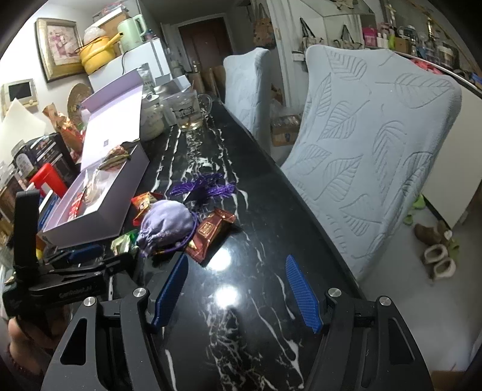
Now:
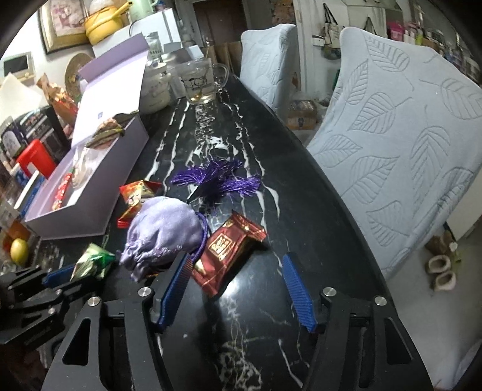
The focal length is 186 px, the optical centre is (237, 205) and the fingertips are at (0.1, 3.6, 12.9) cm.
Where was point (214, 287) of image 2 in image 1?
[202, 255]
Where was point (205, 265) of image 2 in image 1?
[196, 242]
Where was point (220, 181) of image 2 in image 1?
[206, 189]
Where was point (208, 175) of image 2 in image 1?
[197, 184]
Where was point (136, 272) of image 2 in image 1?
[146, 250]
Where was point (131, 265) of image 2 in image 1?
[143, 245]
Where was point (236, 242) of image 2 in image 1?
[215, 224]
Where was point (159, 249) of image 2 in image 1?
[164, 232]
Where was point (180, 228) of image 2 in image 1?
[178, 218]
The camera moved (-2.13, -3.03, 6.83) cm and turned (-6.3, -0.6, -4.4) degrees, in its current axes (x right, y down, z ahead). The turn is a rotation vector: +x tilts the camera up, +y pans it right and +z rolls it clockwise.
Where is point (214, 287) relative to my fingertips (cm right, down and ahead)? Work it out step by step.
Same point in image 1: (202, 255)
Lens distortion: small
With the camera's turn undone = (202, 255) rotated by (6.3, 0.6, 4.4) degrees = (202, 231)
Disparity in y = 231 − 287 = -56 px
Pixels from centre = 231 − 205 = 26 px
Depth = (focal length × move down − pixels from centre × move ahead) / disparity = (186 × (-3.03) − 26 × 6.83) / (-56) = (-563.58 − 177.58) / (-56) = -741.16 / (-56) = 13.2 cm
Right of the camera ≈ -1.7 cm
Down from the camera ≈ 6.3 cm
From the fingertips = (right, down, depth) − fingertips = (-1.7, 6.3, 13.2) − (0.1, 3.6, 12.9) = (-1.8, 2.7, 0.3) cm
Between the fingers? no
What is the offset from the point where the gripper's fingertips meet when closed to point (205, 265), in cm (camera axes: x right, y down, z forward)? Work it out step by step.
Same point in image 1: (196, 242)
Lens distortion: small
With the camera's turn undone = (196, 242) rotated by (6.3, 0.6, 4.4) degrees = (197, 218)
Disparity in y = 218 − 265 = -47 px
Pixels from centre = 218 − 205 = 13 px
Depth = (focal length × move down − pixels from centre × move ahead) / disparity = (186 × (-3.03) − 13 × 6.83) / (-47) = (-563.58 − 88.79) / (-47) = -652.37 / (-47) = 13.9 cm
Right of the camera ≈ -2.5 cm
Down from the camera ≈ 4.7 cm
From the fingertips = (right, down, depth) − fingertips = (-2.5, 4.7, 13.9) − (0.1, 3.6, 12.9) = (-2.6, 1.1, 1.0) cm
Between the fingers? maybe
